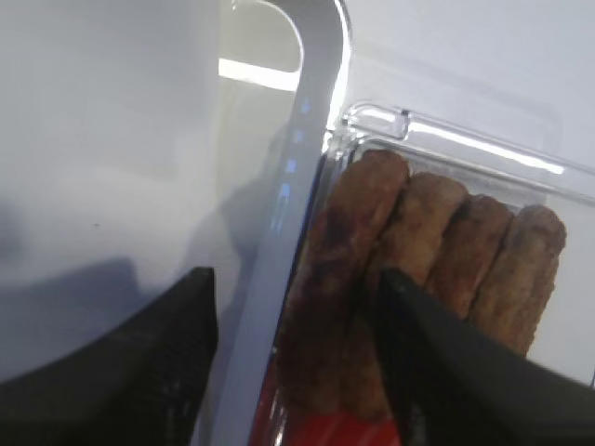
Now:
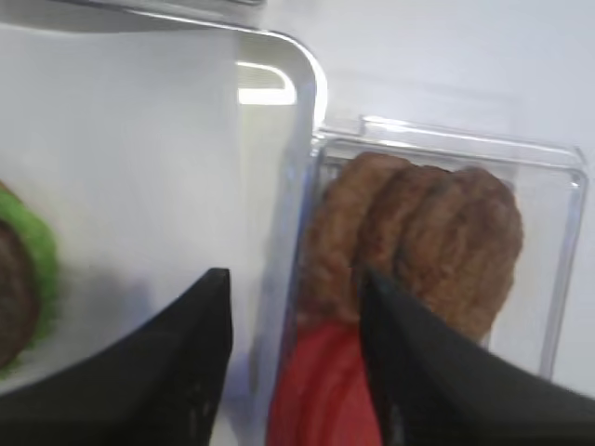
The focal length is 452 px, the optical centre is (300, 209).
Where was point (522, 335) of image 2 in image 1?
hidden
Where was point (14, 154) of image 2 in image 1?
out of view
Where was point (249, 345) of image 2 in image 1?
hidden
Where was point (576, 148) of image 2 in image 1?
out of view
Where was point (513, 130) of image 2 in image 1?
[549, 148]
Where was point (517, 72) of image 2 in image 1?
[564, 76]
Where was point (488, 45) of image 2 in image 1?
[539, 37]
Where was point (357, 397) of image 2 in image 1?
out of view
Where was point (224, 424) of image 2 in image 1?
out of view
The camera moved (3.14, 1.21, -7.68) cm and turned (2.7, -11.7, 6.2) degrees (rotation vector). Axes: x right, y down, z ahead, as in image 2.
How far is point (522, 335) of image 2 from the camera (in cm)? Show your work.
Match in image 1: hidden, so can't triangulate
Estimated depth ≈ 27.4 cm
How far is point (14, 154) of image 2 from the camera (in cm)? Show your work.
Match in image 1: out of view, so can't triangulate
Estimated depth ≈ 24.2 cm
